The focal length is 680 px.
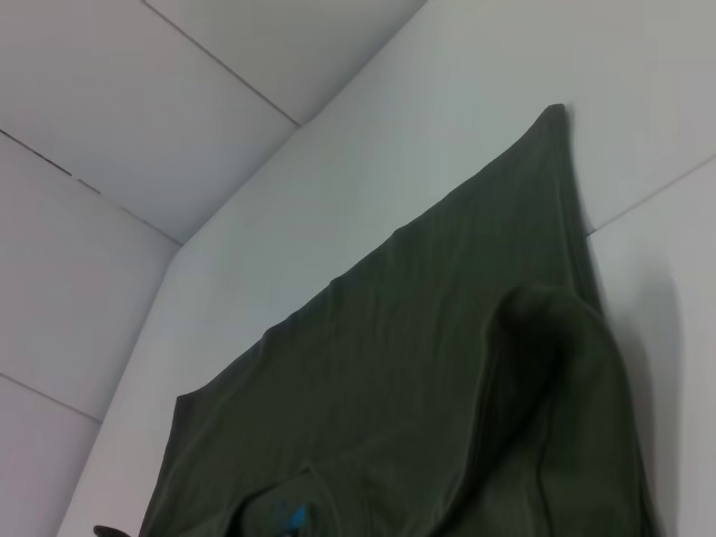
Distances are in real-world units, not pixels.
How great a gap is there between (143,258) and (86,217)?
0.12m

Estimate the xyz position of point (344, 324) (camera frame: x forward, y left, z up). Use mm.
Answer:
(560, 17, -45)

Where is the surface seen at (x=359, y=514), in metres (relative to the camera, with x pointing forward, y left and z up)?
(0.406, 0.003, -0.145)

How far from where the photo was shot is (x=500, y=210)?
0.47m

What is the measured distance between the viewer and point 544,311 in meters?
0.32

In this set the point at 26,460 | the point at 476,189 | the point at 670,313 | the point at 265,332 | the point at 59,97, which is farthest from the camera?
the point at 59,97

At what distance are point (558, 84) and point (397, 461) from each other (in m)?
0.29

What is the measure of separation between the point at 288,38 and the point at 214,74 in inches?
5.21

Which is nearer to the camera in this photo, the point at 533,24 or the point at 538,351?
the point at 538,351

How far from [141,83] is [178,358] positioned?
42.8cm

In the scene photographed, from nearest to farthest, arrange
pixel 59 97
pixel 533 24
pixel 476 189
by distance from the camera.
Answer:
pixel 476 189
pixel 533 24
pixel 59 97

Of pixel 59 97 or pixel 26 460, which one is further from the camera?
pixel 59 97

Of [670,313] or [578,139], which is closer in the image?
[670,313]

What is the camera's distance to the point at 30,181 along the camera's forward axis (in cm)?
113.9

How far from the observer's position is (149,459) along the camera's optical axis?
2.494ft

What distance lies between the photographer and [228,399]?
2.189 feet

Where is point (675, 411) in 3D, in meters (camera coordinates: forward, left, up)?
(0.281, -0.127, -0.057)

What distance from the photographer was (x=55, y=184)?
116.8cm

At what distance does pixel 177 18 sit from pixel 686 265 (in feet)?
2.67

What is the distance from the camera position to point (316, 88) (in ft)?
3.23

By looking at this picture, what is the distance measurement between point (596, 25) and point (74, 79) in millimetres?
817

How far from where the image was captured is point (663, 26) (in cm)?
43.8

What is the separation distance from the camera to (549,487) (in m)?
0.30
